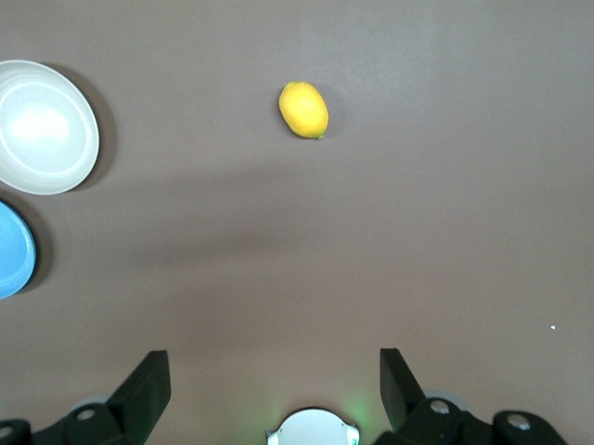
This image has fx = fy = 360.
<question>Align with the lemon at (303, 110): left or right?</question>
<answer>right</answer>
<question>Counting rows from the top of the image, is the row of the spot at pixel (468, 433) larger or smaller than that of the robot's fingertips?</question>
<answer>Larger.</answer>
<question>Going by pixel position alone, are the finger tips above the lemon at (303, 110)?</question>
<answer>No.</answer>
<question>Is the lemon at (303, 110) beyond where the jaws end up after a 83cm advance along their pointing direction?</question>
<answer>No.</answer>
